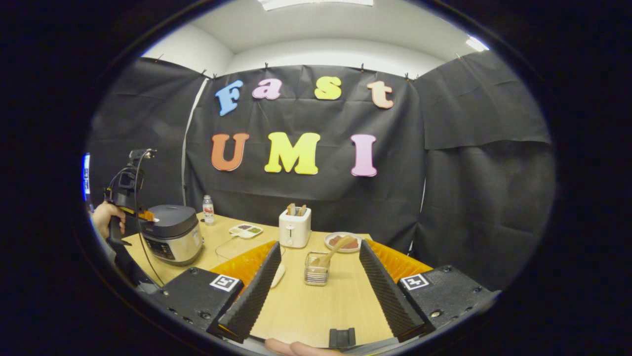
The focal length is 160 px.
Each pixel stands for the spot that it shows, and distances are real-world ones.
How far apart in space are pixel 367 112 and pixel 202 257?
1356 millimetres

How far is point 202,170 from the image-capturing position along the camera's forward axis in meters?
1.012

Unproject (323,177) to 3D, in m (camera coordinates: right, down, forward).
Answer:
(0.035, -0.030, 1.015)

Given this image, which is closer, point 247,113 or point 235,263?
point 235,263

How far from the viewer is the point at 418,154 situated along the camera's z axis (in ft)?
3.184

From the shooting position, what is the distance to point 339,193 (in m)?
1.003

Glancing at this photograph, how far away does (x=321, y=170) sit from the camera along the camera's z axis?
3.349 feet

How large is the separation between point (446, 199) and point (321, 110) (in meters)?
1.080

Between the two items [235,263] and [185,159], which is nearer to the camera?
[235,263]

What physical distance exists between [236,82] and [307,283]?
1.656 meters

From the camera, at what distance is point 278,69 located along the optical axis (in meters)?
1.023

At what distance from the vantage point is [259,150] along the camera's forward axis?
1.036m

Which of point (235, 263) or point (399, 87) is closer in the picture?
point (235, 263)

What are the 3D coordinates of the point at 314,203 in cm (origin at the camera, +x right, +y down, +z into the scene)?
(-1.9, 16.5, 101.2)

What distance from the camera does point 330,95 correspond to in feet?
3.421

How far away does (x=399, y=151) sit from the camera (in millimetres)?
988

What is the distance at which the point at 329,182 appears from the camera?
1.010 metres

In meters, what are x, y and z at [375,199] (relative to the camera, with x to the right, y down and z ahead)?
(0.376, 0.131, 0.991)

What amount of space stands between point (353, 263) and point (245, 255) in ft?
1.912

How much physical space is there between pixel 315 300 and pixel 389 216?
2.710 feet

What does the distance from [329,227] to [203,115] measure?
1.444m
